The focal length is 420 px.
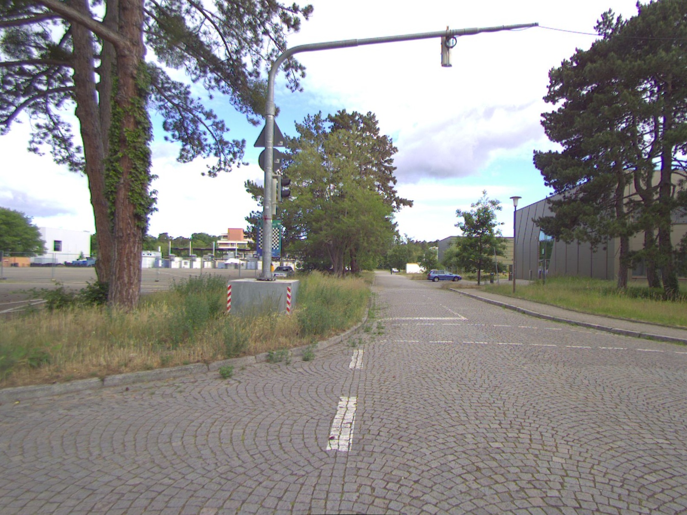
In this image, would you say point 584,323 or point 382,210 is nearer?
point 584,323

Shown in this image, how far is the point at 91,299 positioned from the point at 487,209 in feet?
101

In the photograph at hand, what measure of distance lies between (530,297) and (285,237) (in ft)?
101

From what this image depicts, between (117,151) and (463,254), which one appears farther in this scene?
(463,254)

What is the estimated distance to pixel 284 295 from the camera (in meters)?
9.35

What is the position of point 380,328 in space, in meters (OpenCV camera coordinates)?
(0.89, 1.63, 10.15)

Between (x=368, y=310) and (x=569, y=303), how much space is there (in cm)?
822

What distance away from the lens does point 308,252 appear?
4432 cm

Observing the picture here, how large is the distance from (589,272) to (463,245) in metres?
12.7

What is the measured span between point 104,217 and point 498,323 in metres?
10.4

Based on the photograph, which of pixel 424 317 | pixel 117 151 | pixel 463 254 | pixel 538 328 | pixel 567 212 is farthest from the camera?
pixel 463 254

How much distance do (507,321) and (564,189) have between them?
1996 cm

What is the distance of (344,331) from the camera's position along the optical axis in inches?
361

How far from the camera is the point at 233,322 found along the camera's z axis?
681 centimetres

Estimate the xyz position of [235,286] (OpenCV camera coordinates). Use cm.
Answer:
(-239, 63, 941)

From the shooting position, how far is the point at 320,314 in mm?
8544

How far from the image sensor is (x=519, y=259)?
5987 cm

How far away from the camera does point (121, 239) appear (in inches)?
378

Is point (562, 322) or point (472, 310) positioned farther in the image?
point (472, 310)

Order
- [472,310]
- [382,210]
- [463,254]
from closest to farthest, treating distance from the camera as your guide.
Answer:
1. [472,310]
2. [463,254]
3. [382,210]

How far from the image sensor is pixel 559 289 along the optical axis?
20781mm

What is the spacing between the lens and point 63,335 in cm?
680

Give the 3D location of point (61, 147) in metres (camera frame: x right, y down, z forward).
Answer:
(-9.61, -3.59, 14.62)
